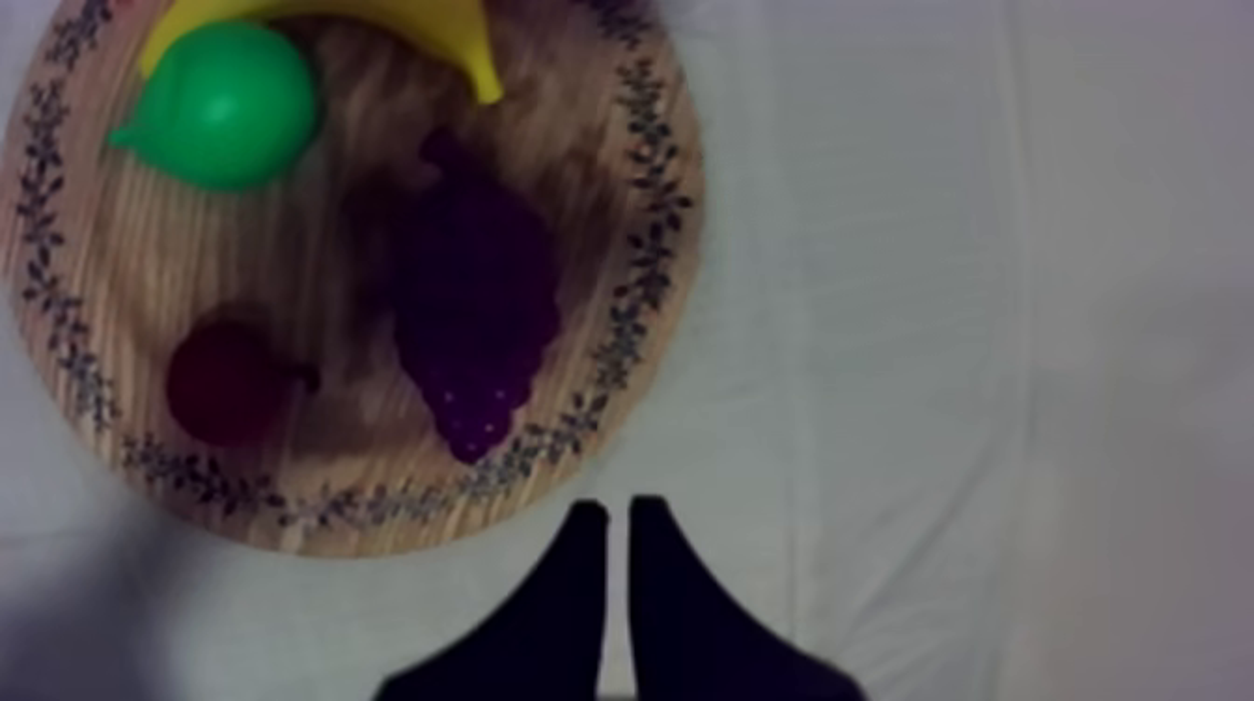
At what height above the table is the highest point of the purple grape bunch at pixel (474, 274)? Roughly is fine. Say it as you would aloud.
five centimetres
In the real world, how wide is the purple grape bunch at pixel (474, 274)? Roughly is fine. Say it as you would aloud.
six centimetres
